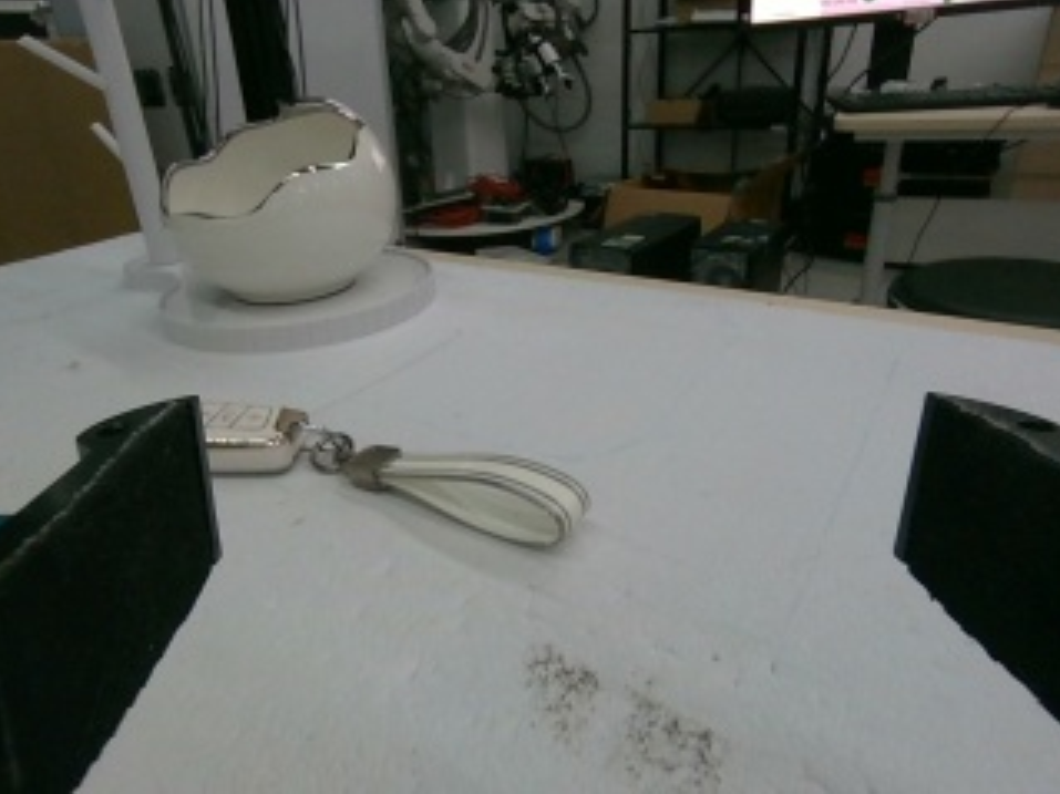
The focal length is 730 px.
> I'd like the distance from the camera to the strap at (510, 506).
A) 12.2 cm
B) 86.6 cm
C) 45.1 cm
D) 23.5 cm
D)
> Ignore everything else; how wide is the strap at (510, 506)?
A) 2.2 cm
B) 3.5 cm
A)
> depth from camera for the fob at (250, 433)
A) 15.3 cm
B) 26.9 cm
B)
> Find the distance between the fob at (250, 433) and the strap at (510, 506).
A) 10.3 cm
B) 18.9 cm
A)
